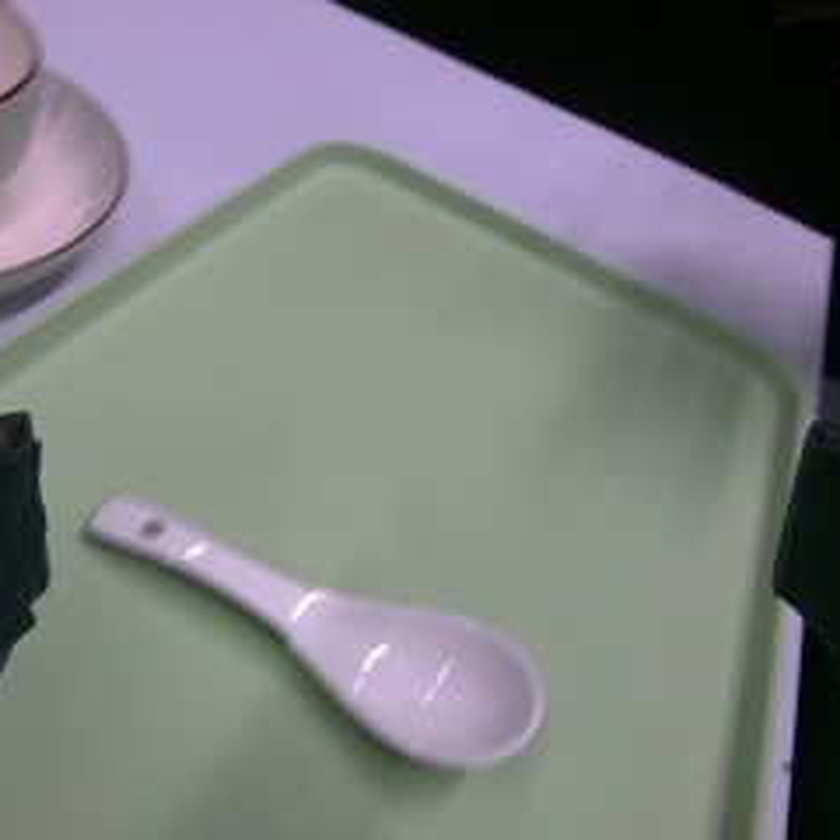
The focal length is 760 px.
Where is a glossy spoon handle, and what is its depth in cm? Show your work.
Location: (131, 523)
Endpoints: (101, 508), (296, 610)
Size in the image = sqrt((296 - 101)**2 + (610 - 508)**2) = 220 px
Physical size ~ 6.5 cm
Distance = focal length * physical size / size in the image = 760 * 6.5 / 220 = 22.5 cm
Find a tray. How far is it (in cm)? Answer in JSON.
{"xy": [449, 421], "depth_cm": 29.3}
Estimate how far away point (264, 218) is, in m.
0.353
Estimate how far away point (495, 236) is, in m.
0.392
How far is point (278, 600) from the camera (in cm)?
21.2
